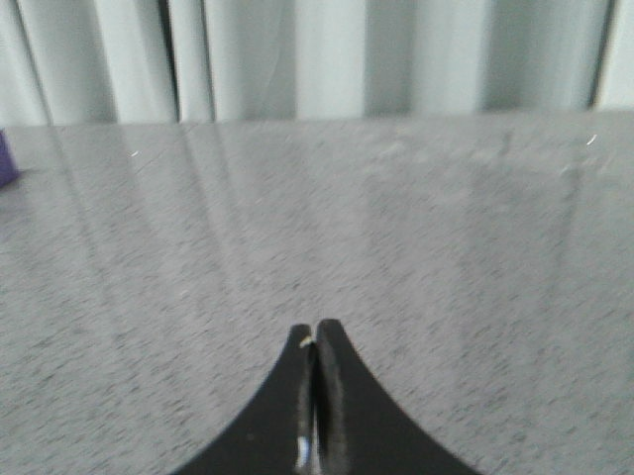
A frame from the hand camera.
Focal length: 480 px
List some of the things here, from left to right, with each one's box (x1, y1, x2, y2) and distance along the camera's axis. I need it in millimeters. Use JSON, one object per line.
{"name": "white curtain", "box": [0, 0, 634, 127], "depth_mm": 742}
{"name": "purple object", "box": [0, 131, 19, 187], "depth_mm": 563}

